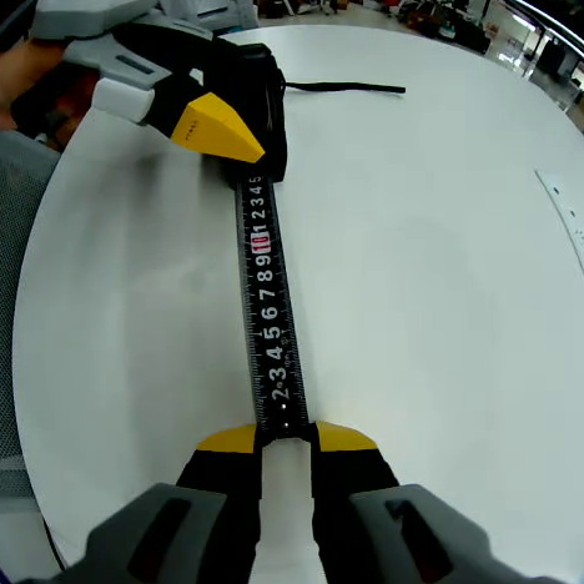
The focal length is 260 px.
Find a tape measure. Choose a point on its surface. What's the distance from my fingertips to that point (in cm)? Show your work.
Where the fingertips would meet: pixel (293, 421), depth ≈ 12.5 cm
Tape measure: pixel (276, 372), depth ≈ 11.6 cm
Forward = object depth - fingertip depth = 11.6 - 12.5 = -0.9 cm
Right of the fingertips ≈ -0.8 cm
Down from the fingertips ≈ -2.9 cm
Straight-line distance = √(forward² + right² + down²) = √((-0.9)² + (-0.8)² + (-2.9)²) = 3.1 cm
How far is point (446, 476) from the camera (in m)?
0.107
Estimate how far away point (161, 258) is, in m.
0.155
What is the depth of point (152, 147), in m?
0.190
